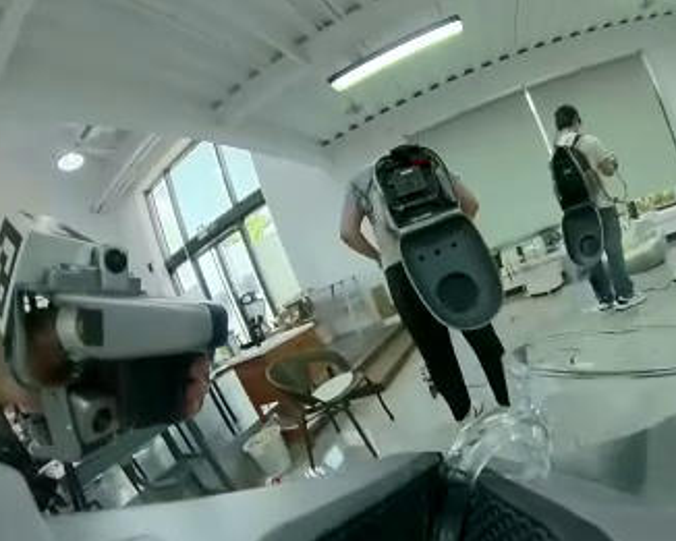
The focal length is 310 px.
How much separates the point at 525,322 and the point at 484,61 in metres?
3.262

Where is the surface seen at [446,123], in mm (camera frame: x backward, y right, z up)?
(-3974, 1387, 2081)

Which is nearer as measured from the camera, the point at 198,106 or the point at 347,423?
the point at 347,423

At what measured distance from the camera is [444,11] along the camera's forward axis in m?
2.308

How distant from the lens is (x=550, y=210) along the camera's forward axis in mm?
3437

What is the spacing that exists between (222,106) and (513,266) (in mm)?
3794

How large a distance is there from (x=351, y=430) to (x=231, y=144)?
2.922 m

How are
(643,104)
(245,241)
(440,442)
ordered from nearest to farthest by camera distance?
1. (440,442)
2. (643,104)
3. (245,241)

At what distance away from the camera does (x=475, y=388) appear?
178.8 centimetres

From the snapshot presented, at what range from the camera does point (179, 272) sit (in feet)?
23.483

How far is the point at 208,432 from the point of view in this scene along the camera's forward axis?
264.0cm

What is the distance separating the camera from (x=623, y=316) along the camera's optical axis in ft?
5.187

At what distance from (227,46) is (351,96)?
169.6 centimetres

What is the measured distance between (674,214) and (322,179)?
4992mm

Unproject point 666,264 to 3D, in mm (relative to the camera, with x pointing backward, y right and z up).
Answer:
(-1895, 3056, 143)

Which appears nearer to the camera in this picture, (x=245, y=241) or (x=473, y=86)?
(x=473, y=86)

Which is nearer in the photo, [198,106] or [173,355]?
[173,355]

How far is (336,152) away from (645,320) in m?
4.392

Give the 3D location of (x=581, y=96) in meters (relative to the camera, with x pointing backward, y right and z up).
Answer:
(-2.949, 2.914, 2.400)

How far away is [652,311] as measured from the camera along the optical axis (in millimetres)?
1385

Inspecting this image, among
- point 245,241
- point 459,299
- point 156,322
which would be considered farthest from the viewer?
point 245,241

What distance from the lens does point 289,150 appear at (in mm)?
3937

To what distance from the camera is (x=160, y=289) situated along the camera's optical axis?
7.104 m
